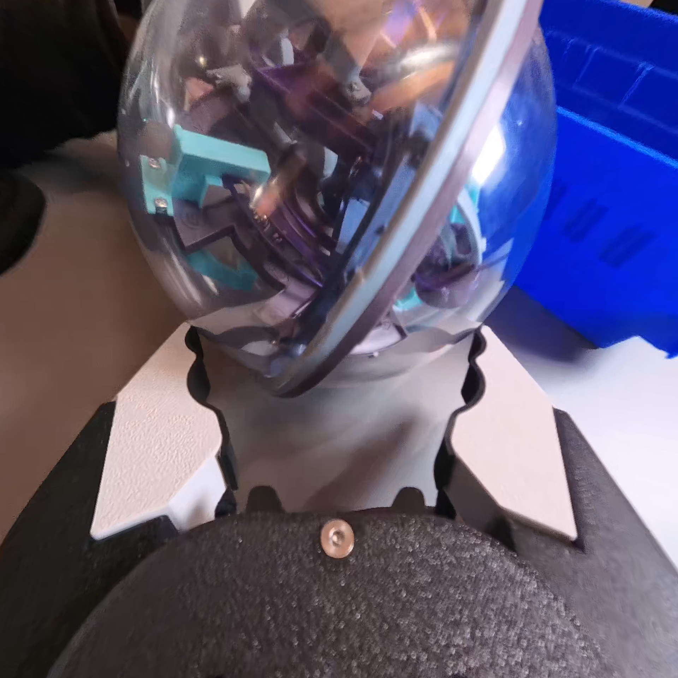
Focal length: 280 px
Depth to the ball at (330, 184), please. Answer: About 68 millimetres
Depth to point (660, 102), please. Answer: About 234 millimetres
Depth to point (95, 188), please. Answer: About 253 millimetres
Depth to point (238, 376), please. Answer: About 172 millimetres
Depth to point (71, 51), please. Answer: About 185 millimetres
